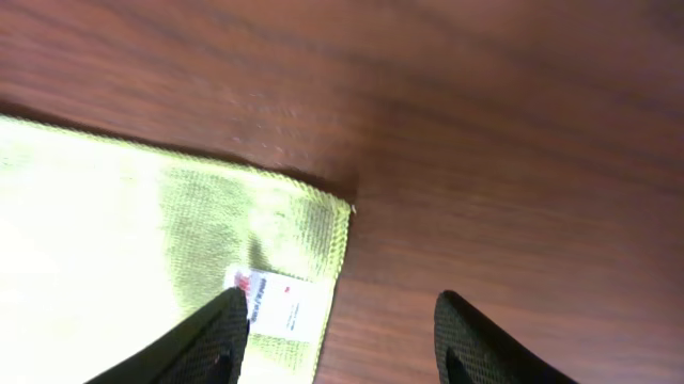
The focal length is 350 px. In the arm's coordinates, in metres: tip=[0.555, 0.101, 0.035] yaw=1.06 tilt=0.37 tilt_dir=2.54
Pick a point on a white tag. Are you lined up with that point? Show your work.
White tag: pixel (281, 310)
Where the gripper would land: (335, 272)
Error right in the image: about -0.022 m
Error up in the image: about -0.016 m
Image right, in the arm's axes = (cos(yaw), sin(yaw)) = (cos(1.06), sin(1.06)) = (0.489, 0.872)
Image up, in the arm's axes = (-sin(yaw), cos(yaw)) = (-0.872, 0.489)
Move = error right * image right + error up * image up = -0.022 * (0.489, 0.872) + (-0.016) * (-0.872, 0.489) = (0.003, -0.027) m
Goal = tip + move = (0.555, 0.101) + (0.003, -0.027) = (0.558, 0.074) m
Length of the move = sqrt(0.003^2 + (-0.027)^2) = 0.027 m
Lined up (within 0.02 m)? 0.027 >= 0.02, so no
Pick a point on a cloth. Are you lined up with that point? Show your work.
Cloth: pixel (131, 218)
Where the gripper would land: (335, 272)
Error right in the image: about -0.078 m
Error up in the image: about 0.021 m
Image right, in the arm's axes = (cos(yaw), sin(yaw)) = (cos(1.06), sin(1.06)) = (0.489, 0.872)
Image up, in the arm's axes = (-sin(yaw), cos(yaw)) = (-0.872, 0.489)
Move = error right * image right + error up * image up = -0.078 * (0.489, 0.872) + 0.021 * (-0.872, 0.489) = (-0.056, -0.058) m
Goal = tip + move = (0.555, 0.101) + (-0.056, -0.058) = (0.499, 0.043) m
Length of the move = sqrt((-0.056)^2 + (-0.058)^2) = 0.081 m
Lined up (within 0.02 m)? 0.081 >= 0.02, so no
